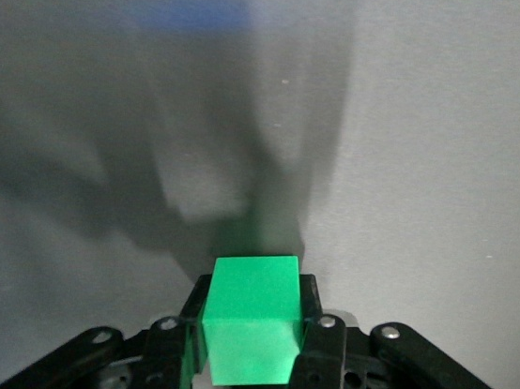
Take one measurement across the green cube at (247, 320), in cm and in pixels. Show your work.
True size ~ 3.4 cm
Edge pixels: (203, 322), (301, 319)
Size in the image = sqrt((301 - 203)**2 + (322 - 319)**2) = 98 px
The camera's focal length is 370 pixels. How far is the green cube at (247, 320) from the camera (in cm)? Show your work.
Distance from the camera = focal length * true size / size in the image = 370 * 3.4 / 98 = 12.8 cm
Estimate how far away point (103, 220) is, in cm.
14.4
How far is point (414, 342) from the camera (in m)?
0.104
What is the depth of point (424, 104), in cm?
13.5
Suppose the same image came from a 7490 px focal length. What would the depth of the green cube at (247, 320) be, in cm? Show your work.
Distance from the camera = focal length * true size / size in the image = 7490 * 3.4 / 98 = 259.9 cm
